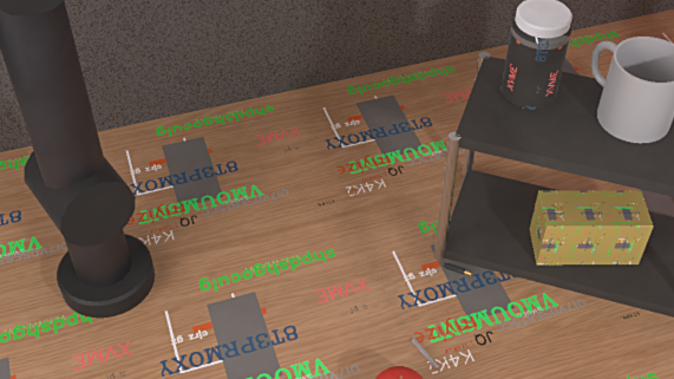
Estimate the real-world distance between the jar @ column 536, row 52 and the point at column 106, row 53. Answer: 64.6 centimetres.
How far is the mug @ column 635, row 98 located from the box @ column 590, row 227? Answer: 20.4 centimetres.
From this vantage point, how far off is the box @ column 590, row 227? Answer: 114.8 centimetres.
